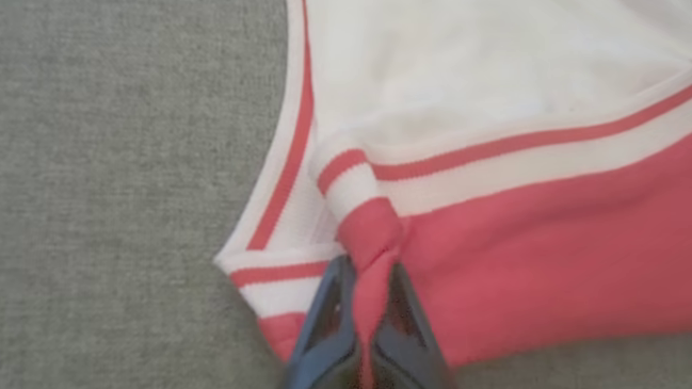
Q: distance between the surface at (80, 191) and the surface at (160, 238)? 0.019 m.
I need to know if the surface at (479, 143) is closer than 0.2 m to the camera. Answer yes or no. Yes.
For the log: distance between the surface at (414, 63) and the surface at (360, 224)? 0.054 m.
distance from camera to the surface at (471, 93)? 0.133 m.
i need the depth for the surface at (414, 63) 0.136 m.
